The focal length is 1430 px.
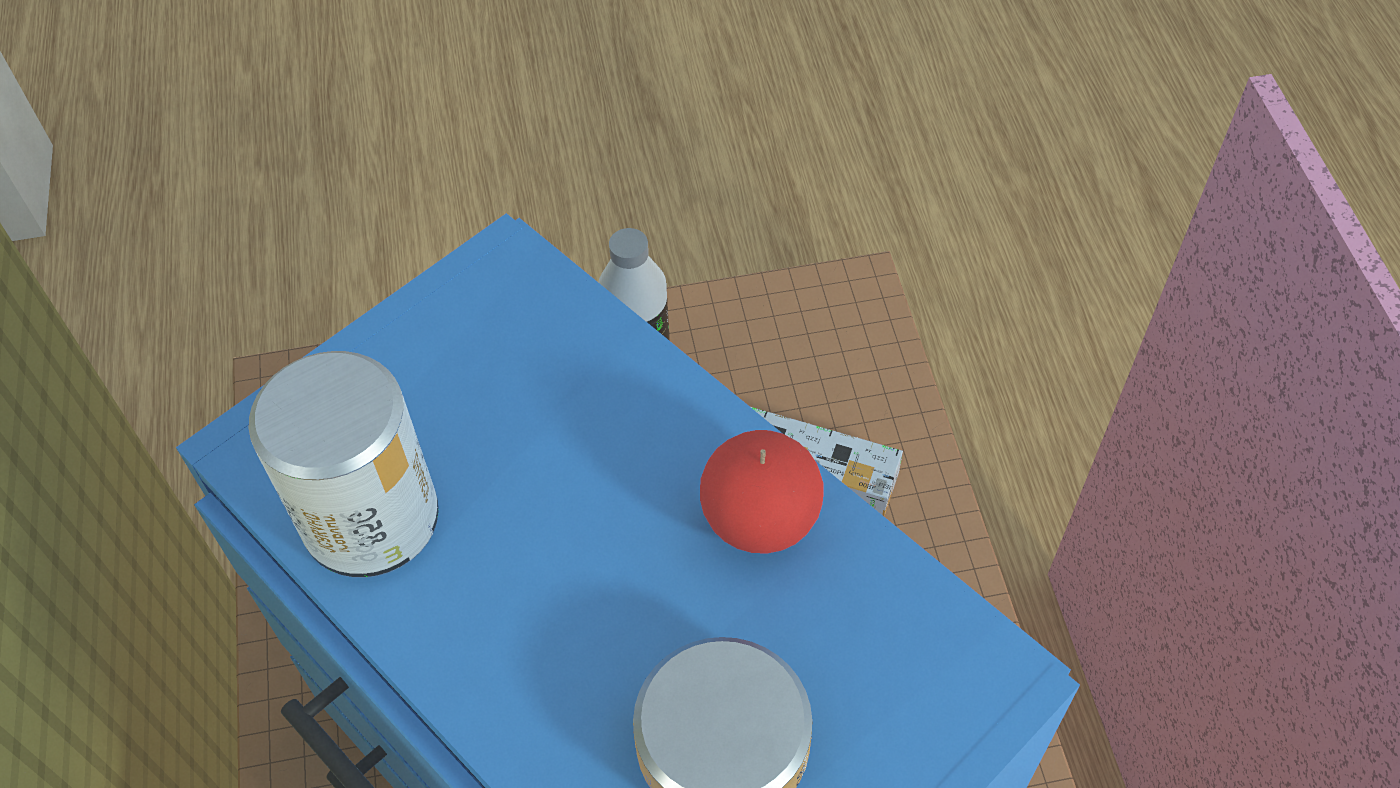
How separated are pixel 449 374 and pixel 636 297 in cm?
31.2

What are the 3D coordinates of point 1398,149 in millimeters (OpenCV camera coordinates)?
(1191, -417, 2437)

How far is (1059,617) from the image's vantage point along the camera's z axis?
196.4 cm

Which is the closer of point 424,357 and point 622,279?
point 424,357

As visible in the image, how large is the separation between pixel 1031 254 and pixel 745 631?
67.08 inches

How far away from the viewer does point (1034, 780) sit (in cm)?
103.0

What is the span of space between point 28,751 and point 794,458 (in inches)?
23.64

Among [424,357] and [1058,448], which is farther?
[1058,448]

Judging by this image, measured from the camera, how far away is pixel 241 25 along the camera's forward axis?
8.732ft

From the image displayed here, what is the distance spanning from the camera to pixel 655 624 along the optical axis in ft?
2.427

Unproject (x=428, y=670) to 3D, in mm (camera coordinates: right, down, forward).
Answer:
(-138, 141, 728)

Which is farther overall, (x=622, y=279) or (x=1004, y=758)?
(x=622, y=279)

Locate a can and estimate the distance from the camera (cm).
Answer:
(346, 462), 66.9 cm

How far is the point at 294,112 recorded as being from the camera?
2532 mm

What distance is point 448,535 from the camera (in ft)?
2.529

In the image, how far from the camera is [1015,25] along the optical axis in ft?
8.612

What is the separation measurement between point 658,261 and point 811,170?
32.3 cm

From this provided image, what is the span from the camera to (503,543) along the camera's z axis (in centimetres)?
76.8
